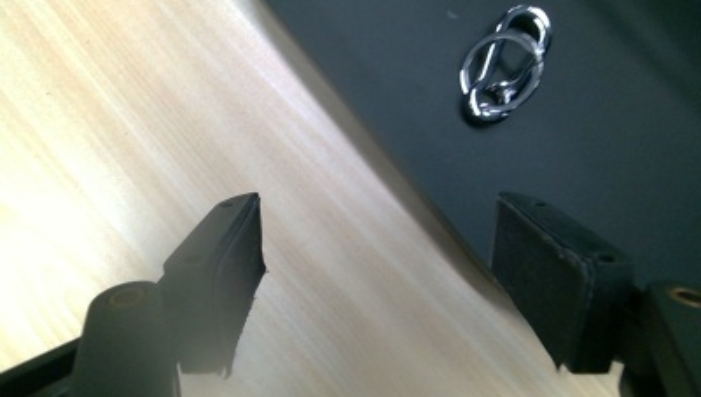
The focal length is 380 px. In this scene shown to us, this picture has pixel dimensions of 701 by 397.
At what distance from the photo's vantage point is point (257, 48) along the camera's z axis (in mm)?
161

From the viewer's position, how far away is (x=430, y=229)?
16.0 centimetres

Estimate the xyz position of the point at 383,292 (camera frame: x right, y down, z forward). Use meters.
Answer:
(0.014, 0.040, 0.161)

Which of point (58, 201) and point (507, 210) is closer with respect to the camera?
point (507, 210)

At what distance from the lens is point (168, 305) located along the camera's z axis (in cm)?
6.7

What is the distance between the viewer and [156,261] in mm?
164

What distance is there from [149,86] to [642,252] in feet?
0.719

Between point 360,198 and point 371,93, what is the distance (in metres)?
0.044

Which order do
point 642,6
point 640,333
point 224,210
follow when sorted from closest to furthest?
1. point 640,333
2. point 224,210
3. point 642,6

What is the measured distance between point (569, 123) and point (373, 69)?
3.29 inches

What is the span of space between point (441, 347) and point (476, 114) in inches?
3.86

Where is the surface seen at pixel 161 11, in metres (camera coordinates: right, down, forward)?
(-0.082, -0.082, 0.163)

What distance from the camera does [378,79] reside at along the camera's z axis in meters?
0.159

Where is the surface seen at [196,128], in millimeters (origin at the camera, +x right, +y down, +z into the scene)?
(-66, -30, 163)

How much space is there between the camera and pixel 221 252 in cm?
7.3

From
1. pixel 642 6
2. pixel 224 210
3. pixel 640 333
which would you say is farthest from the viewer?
pixel 642 6

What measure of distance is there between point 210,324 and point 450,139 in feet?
0.400

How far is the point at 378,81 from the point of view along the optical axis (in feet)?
0.523

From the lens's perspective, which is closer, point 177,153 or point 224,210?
point 224,210

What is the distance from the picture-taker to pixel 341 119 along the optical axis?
0.526 ft

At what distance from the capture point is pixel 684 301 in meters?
0.062

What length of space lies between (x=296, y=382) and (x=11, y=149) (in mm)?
163

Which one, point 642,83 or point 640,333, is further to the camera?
point 642,83
